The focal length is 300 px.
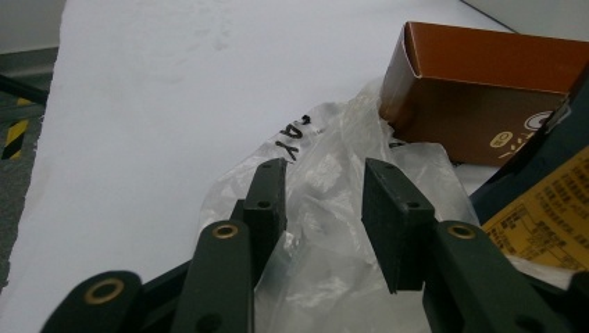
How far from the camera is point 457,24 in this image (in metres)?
0.297

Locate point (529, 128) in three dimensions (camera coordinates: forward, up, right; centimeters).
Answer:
(14.0, 1.8, 11.0)

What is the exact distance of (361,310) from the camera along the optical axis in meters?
0.098

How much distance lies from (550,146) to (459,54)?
0.073 metres

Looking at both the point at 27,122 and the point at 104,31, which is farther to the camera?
the point at 27,122

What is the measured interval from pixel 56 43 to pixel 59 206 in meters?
1.423

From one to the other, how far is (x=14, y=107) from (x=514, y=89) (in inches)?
56.35

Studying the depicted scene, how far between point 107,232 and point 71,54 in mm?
174

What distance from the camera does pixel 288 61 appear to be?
0.238 metres

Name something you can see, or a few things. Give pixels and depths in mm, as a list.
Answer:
- plastic bag (327, 172): 153 mm

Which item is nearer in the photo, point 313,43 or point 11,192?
point 313,43

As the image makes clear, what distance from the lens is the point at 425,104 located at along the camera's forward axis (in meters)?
0.132

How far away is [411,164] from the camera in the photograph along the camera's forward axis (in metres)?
0.148

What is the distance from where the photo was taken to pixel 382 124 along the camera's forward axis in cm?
16.3

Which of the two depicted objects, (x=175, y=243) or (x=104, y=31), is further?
(x=104, y=31)

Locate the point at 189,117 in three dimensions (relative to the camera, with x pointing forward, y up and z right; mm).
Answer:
(191, 31, -67)

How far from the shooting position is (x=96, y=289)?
5.4cm

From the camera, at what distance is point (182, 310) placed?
1.86 inches
